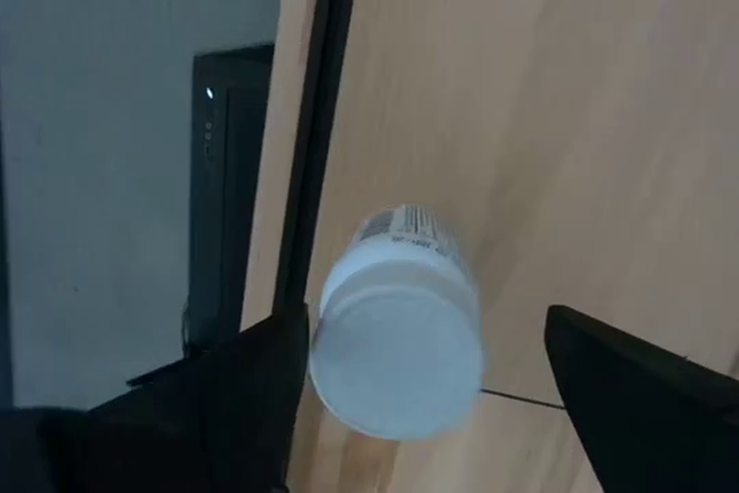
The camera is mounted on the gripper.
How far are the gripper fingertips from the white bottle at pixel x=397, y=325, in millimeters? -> 11 mm
